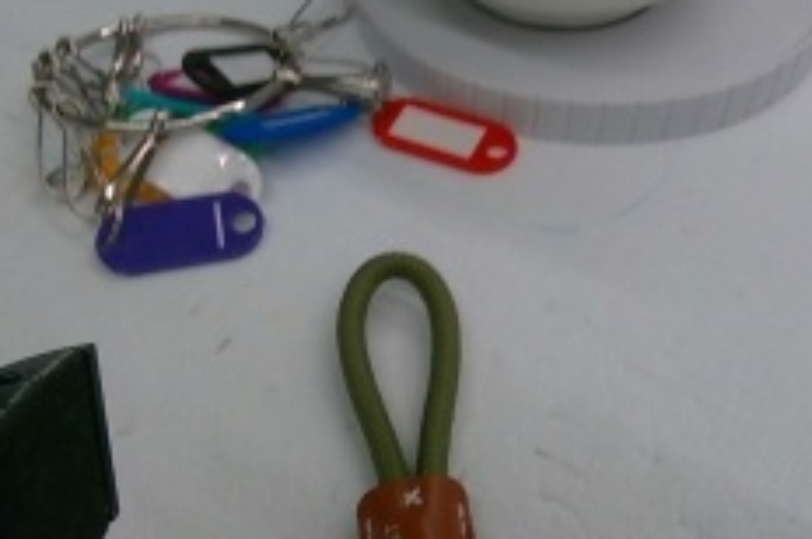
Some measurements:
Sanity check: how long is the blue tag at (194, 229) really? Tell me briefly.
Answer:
Roughly 0.048 metres at its longest.
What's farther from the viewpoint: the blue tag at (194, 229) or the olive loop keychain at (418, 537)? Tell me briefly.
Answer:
Looks like the blue tag.
